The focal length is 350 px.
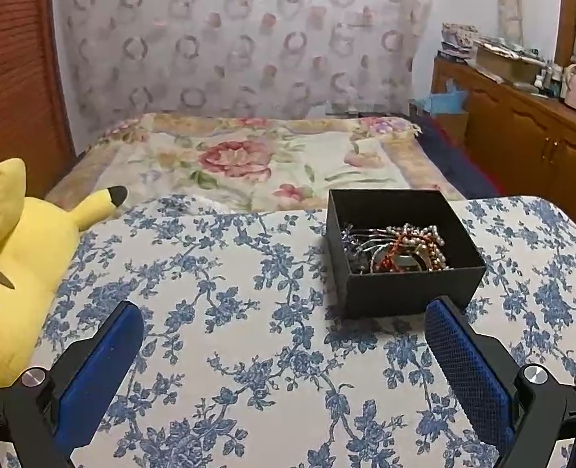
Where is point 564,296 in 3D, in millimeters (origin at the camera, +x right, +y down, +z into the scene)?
(315, 80, 306)

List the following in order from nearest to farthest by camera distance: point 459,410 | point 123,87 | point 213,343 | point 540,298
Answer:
point 459,410
point 213,343
point 540,298
point 123,87

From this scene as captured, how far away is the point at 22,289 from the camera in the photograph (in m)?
0.45

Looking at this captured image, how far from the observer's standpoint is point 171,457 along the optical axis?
7.90 inches

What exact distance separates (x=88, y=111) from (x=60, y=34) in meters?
0.56

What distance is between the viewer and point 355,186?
3.469ft

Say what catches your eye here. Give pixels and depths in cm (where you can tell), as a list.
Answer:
- blue-flowered desk (227, 386): 25.2 cm
- ring-patterned curtain (240, 8)
- bed (262, 156): 120.1 cm

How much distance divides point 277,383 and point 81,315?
195mm

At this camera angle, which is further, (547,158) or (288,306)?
(547,158)

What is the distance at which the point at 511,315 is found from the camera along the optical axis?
0.972 ft

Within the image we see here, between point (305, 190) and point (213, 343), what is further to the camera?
point (305, 190)

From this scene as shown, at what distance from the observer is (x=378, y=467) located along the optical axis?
19.9cm

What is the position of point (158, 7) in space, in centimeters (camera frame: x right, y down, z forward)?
(-75.7, -129.9, 163.1)

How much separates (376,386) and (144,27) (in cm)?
215.7

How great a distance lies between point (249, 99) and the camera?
2065mm

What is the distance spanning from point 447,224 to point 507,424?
31.8 centimetres

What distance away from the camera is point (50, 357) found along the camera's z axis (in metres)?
0.25

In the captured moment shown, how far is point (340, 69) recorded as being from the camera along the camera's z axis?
6.599 ft
